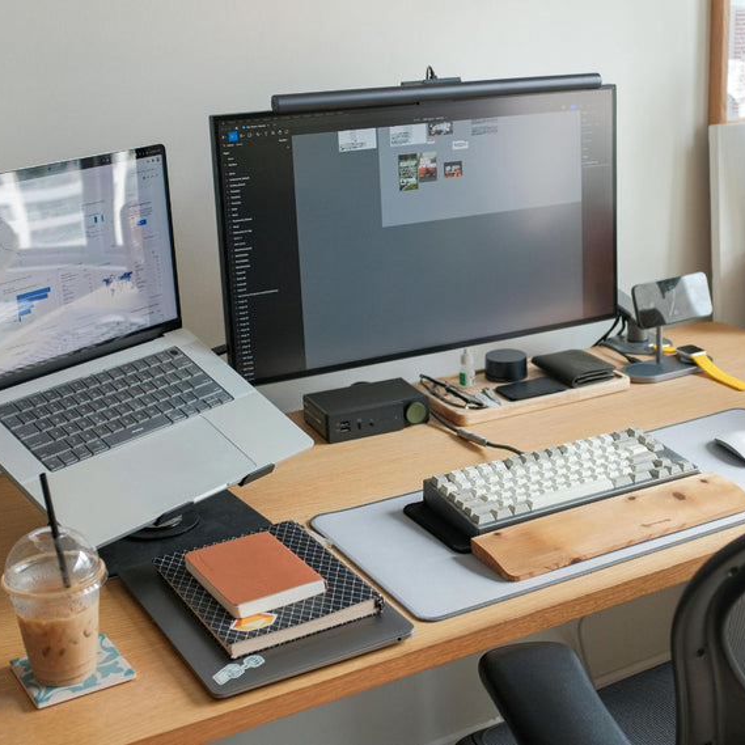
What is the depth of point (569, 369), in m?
1.821
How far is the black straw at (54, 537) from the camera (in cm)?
110.2
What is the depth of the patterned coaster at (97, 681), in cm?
110.1
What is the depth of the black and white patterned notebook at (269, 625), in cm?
117.7
